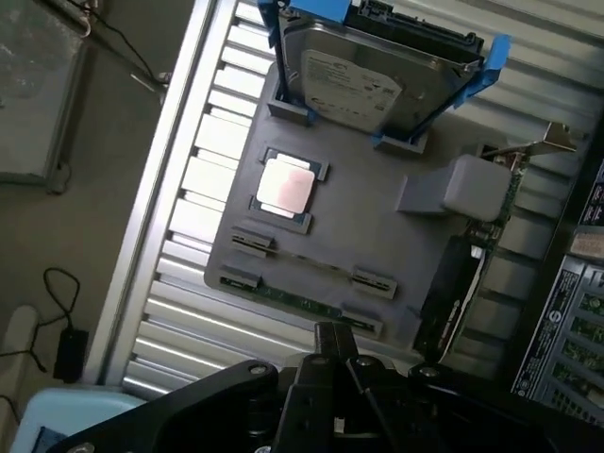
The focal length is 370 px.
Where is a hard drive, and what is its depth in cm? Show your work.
Pixel: (363, 79)
Opposite edges: (280, 35), (458, 96)
Span in the image = √((458 - 280)² + (96 - 35)²) = 188 px
Real span ≈ 10.0 cm
Depth = focal length · real span / span in the image = 370 · 10.0 / 188 = 19.7 cm
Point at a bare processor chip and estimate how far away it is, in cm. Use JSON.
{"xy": [285, 184], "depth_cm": 31.1}
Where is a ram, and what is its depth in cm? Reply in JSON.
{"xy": [294, 302], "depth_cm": 33.1}
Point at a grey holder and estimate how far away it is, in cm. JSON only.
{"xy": [377, 217], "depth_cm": 32.4}
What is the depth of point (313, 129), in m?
0.322
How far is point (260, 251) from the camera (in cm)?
30.7
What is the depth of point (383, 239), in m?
0.325
